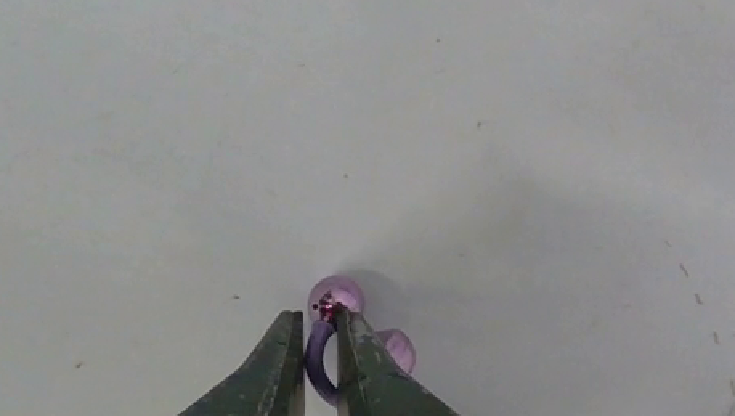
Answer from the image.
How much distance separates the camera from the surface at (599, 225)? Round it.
~19 centimetres.

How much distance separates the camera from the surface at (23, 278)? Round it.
~14 centimetres.

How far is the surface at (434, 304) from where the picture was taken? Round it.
~17 centimetres.

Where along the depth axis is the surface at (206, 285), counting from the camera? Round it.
~15 centimetres.

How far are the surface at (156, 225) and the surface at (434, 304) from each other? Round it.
~7 centimetres.

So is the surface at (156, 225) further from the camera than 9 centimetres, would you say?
Yes.

